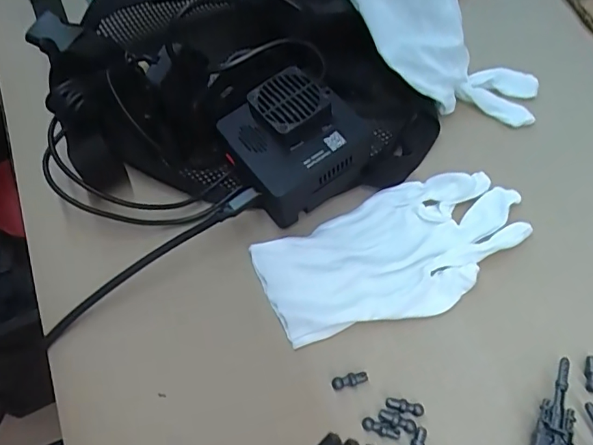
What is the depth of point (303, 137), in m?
0.31
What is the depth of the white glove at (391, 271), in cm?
32.7
